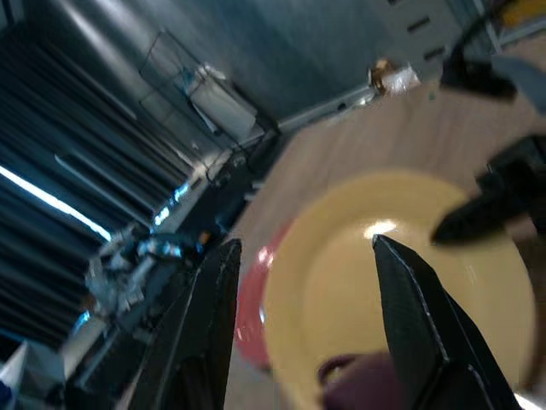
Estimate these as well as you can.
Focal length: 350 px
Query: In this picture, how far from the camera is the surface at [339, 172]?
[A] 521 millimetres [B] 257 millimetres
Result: A
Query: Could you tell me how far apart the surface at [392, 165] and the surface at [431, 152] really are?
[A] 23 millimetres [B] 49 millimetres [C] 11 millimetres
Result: B
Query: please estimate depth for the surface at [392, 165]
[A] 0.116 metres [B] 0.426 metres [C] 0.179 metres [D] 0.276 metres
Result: B
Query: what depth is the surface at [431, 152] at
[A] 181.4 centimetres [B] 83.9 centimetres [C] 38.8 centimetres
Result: C
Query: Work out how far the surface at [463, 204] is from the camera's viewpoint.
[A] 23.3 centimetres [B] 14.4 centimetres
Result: A
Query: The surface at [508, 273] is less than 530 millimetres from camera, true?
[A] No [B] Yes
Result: B
